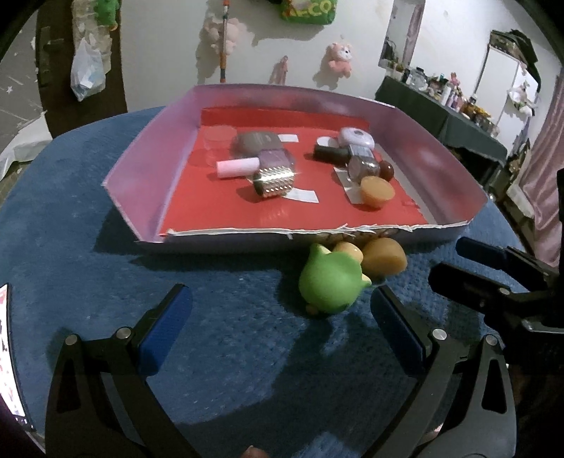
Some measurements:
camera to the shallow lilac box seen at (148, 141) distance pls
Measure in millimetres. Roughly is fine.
142 mm.
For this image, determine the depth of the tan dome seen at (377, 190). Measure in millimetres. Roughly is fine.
195 mm.
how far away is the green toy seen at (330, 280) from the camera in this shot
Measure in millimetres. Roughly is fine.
119 mm.
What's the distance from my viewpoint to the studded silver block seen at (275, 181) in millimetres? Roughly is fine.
182 mm.
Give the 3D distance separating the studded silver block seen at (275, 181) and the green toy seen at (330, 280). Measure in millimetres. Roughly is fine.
98 mm.
